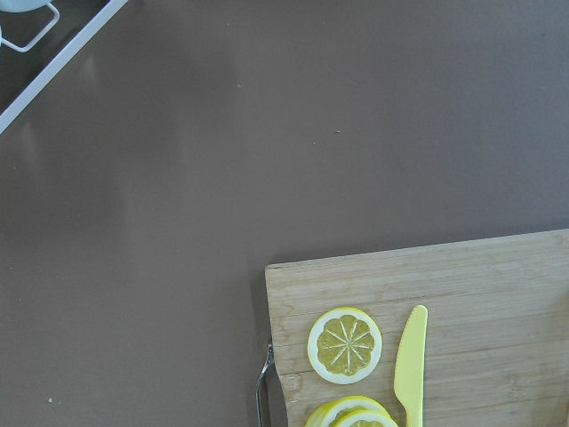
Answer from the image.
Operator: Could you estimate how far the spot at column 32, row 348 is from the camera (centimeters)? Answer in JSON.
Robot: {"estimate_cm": 33.3}
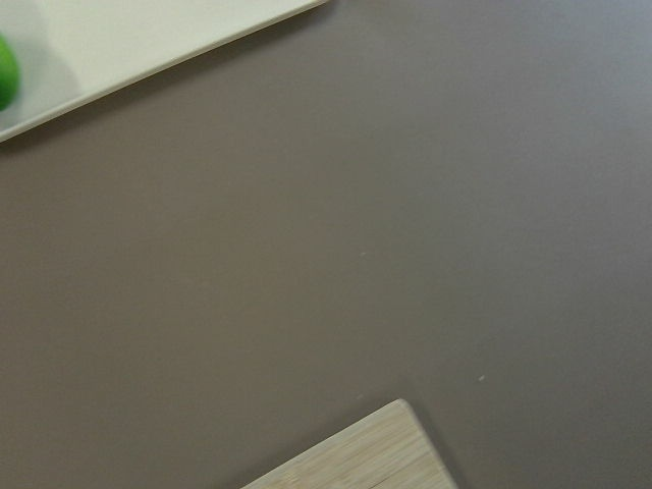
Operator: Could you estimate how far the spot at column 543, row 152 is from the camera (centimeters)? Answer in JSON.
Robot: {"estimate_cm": 34.9}
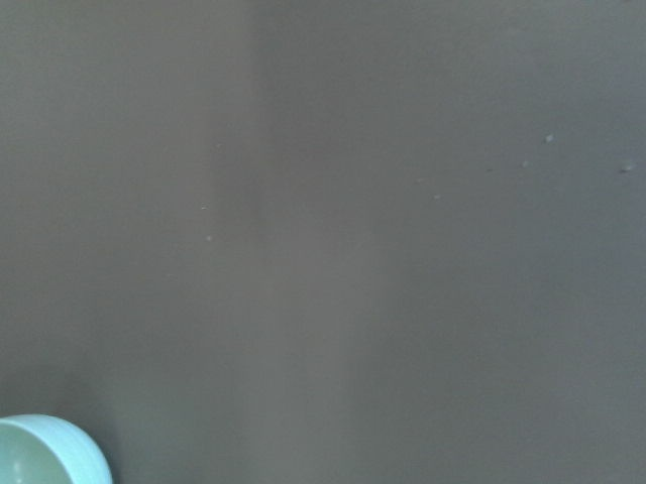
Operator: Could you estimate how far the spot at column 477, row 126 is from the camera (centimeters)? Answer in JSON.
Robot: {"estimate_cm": 27.9}
